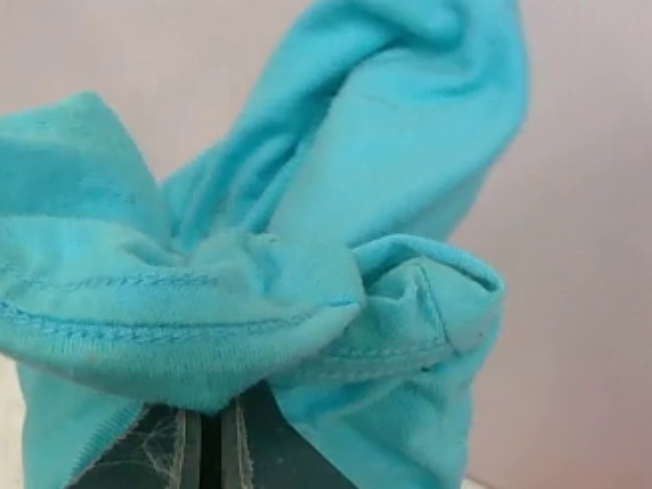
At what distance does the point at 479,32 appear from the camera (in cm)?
15.5

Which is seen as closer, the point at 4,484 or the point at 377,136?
the point at 377,136

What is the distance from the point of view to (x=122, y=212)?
0.141 meters

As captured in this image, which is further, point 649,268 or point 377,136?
point 649,268

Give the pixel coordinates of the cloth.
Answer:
(192, 268)

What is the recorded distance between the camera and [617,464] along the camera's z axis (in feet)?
2.024

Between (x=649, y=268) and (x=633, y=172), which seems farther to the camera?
(x=649, y=268)

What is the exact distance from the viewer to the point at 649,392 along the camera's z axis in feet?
1.829

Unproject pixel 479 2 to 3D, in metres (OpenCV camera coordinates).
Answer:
(0.029, -0.046, 0.156)

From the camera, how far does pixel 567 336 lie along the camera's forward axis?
0.552 m

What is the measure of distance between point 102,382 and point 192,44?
44.0 centimetres

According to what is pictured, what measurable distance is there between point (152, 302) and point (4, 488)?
583 mm

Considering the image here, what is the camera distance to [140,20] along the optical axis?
51.4 cm

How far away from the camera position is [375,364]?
131 millimetres

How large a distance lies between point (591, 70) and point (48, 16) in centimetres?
36.1

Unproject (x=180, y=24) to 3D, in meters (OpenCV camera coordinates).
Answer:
(-0.095, -0.143, 0.505)

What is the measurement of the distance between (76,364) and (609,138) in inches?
15.88

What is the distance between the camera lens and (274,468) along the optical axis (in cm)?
8.9
